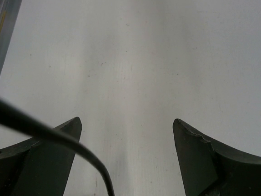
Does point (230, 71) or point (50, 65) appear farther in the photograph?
point (230, 71)

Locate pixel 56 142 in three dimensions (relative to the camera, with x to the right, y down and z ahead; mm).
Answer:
(-43, 26, 102)

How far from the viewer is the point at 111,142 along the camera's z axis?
10.73 inches

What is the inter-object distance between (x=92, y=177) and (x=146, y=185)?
0.08 metres

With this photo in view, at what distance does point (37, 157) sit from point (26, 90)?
0.760 feet

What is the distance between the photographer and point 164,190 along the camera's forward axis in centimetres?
26.0

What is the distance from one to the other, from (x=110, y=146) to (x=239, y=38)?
40.0 cm

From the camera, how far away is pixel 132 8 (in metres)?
0.39

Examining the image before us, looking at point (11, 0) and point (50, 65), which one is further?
point (11, 0)

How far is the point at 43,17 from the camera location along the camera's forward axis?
1.106 feet

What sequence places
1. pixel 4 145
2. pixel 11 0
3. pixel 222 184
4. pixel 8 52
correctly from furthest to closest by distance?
pixel 11 0 → pixel 8 52 → pixel 4 145 → pixel 222 184

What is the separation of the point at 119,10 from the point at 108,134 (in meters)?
0.27

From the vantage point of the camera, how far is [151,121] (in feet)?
0.98

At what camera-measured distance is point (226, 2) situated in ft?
1.55

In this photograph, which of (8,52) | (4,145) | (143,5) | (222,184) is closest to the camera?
(222,184)

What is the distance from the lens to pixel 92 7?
0.37m

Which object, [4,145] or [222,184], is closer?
[222,184]

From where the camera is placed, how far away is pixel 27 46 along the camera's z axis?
307 mm

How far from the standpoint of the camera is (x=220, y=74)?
1.213 feet

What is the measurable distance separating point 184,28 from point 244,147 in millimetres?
274

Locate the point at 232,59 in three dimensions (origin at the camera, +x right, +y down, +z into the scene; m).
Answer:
(0.228, -0.087, 0.394)

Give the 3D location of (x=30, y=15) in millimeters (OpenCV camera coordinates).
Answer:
(-185, -152, 333)

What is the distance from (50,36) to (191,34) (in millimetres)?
289
